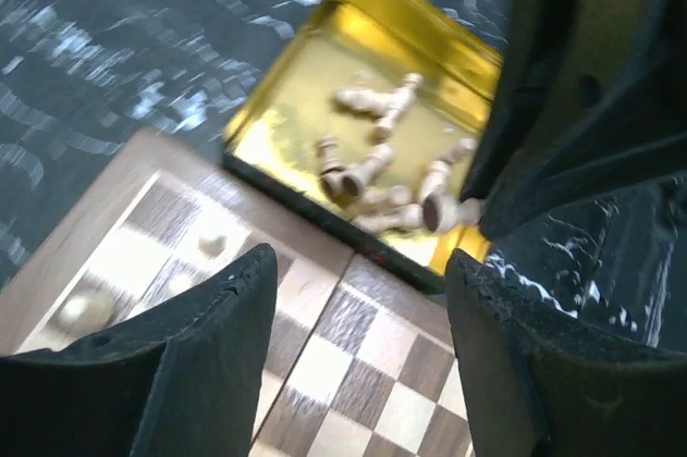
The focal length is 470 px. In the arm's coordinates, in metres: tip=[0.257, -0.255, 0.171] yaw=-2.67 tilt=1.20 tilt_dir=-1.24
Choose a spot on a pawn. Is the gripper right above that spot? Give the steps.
Pawn: at (357, 176)
Spot straight below the gripper: (276, 299)
Gap right in the image: about 0.039 m
Gap up in the image: about 0.073 m
Image right, in the arm's axes = (cos(yaw), sin(yaw)) = (cos(-2.67), sin(-2.67)) = (-0.891, -0.454)
Image up, in the arm's axes = (-sin(yaw), cos(yaw)) = (0.454, -0.891)
Move = gap right * image right + gap up * image up = 0.039 * (-0.891, -0.454) + 0.073 * (0.454, -0.891) = (-0.002, -0.083) m
Target = tip + move = (0.257, -0.255) + (-0.002, -0.083) = (0.255, -0.338) m
Distance to move = sqrt((-0.002)^2 + (-0.083)^2) = 0.083 m
Lined up (within 0.02 m)? 0.083 >= 0.02, so no
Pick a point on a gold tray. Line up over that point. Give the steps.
Gold tray: at (373, 35)
Spot straight below the gripper: (276, 299)
Gap right in the image: about 0.062 m
Gap up in the image: about 0.200 m
Image right, in the arm's axes = (cos(yaw), sin(yaw)) = (cos(-2.67), sin(-2.67)) = (-0.891, -0.454)
Image up, in the arm's axes = (-sin(yaw), cos(yaw)) = (0.454, -0.891)
Move = gap right * image right + gap up * image up = 0.062 * (-0.891, -0.454) + 0.200 * (0.454, -0.891) = (0.036, -0.206) m
Target = tip + move = (0.257, -0.255) + (0.036, -0.206) = (0.293, -0.461) m
Distance to move = sqrt(0.036^2 + (-0.206)^2) = 0.209 m
Lined up before the move (within 0.02 m)? 0.209 >= 0.02, so no
